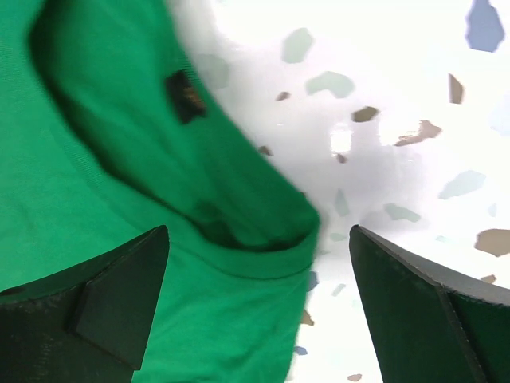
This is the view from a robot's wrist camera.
In a horizontally flipped copy of this photo, which side would the collar at pixel (263, 255) be on compared with the dark neck label at pixel (185, 96), right or left?
Answer:
left
Listing them left to right as the camera sees them, which should I name first, the collar at pixel (263, 255) or the dark neck label at pixel (185, 96)?
Answer:
the dark neck label
